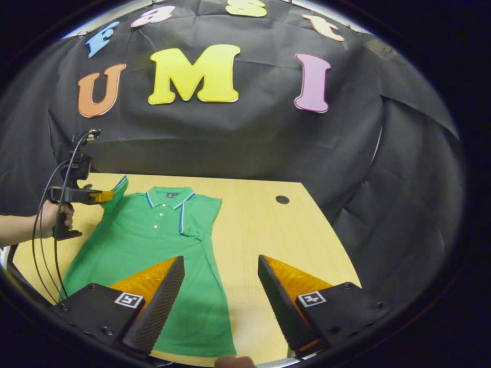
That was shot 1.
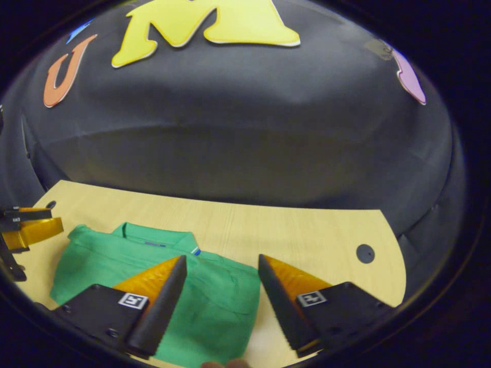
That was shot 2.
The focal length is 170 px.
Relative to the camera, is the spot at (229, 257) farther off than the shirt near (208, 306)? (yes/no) Yes.
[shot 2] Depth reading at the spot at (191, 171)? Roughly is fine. That's 308 millimetres.
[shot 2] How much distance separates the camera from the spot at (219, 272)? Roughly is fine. The depth is 207 millimetres.
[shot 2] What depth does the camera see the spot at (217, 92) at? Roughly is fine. The spot at (217, 92) sits about 208 millimetres away.
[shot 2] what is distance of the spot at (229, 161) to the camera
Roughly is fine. Around 290 millimetres.
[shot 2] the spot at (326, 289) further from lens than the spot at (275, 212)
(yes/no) No.
